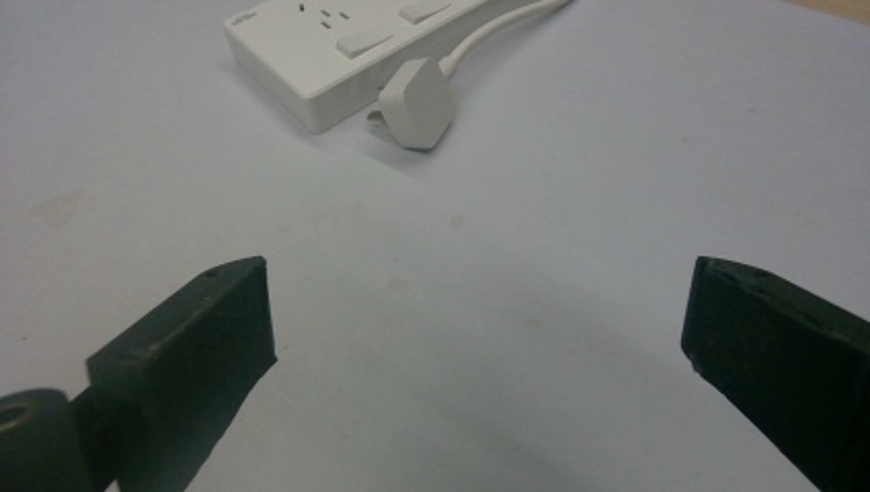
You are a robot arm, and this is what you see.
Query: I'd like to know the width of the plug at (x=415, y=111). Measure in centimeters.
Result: To grasp the plug at (x=415, y=111), the gripper must open about 3.8 cm.
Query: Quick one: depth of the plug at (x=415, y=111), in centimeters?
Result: The range from the camera to the plug at (x=415, y=111) is 21.2 cm.
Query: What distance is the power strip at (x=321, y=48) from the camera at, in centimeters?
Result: The distance between the lens and the power strip at (x=321, y=48) is 23.7 cm.
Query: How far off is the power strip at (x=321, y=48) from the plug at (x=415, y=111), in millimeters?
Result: The distance of the plug at (x=415, y=111) from the power strip at (x=321, y=48) is about 71 mm.
